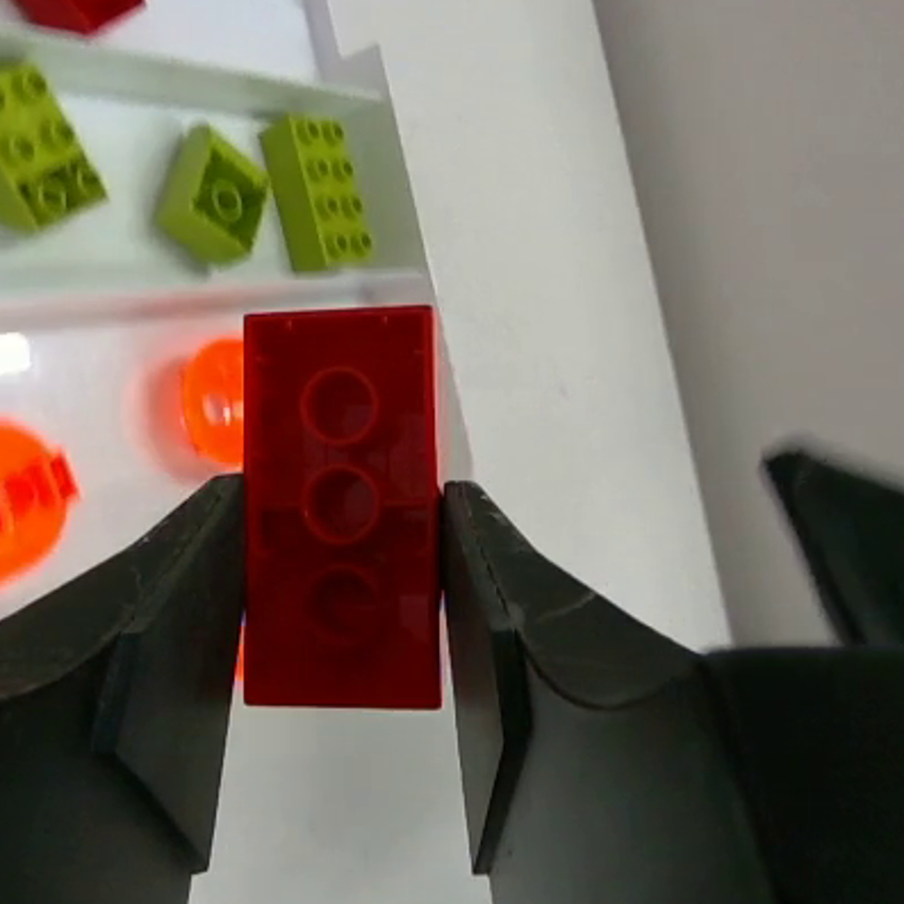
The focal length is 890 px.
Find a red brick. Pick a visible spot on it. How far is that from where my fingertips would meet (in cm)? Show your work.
Where the fingertips would meet: pixel (359, 499), depth ≈ 14.9 cm
Red brick: pixel (342, 504), depth ≈ 14.2 cm
Ahead = object depth - fingertip depth = 14.2 - 14.9 = -0.7 cm
Right of the fingertips ≈ -0.2 cm
Down from the fingertips ≈ 0.0 cm
Straight-line distance = sqrt(ahead^2 + right^2 + down^2) = sqrt((-0.7)^2 + (-0.2)^2 + 0.0^2) = 0.7 cm
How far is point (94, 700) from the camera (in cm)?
6.8
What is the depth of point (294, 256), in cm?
37.5
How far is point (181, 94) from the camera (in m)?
0.331
